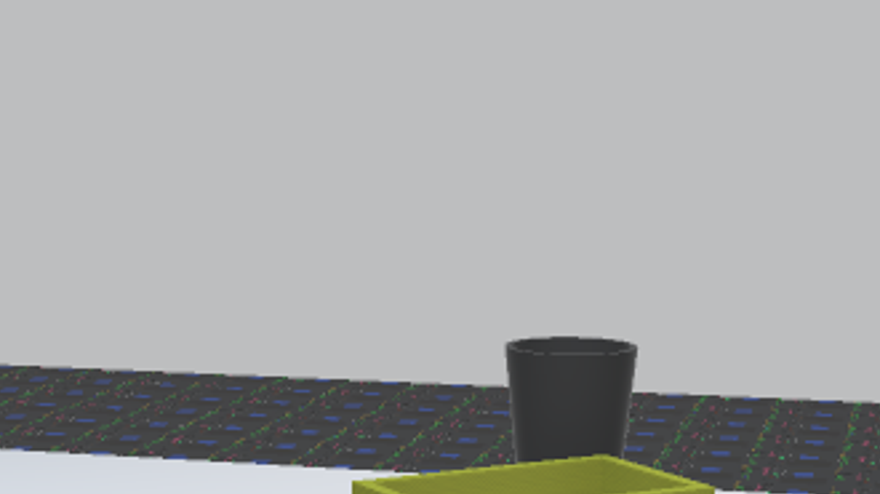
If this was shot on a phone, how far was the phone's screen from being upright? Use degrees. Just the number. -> 5
